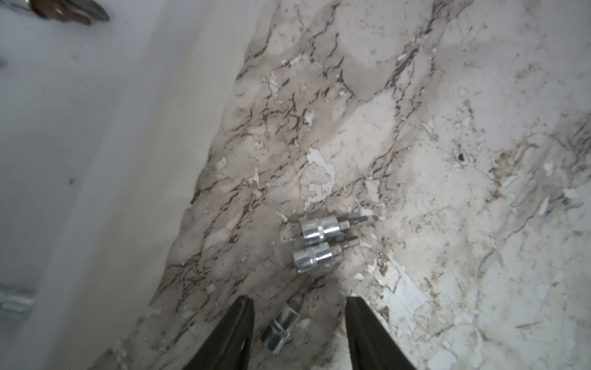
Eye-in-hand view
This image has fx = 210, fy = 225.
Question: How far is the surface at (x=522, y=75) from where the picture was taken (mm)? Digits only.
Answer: 127

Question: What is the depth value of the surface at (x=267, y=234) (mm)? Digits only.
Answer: 102

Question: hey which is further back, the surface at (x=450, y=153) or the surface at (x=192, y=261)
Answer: surface at (x=450, y=153)

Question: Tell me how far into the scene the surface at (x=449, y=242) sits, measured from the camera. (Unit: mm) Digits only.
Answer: 113

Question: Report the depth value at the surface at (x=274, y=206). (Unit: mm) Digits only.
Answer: 104

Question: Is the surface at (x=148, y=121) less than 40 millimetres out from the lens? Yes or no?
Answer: No.

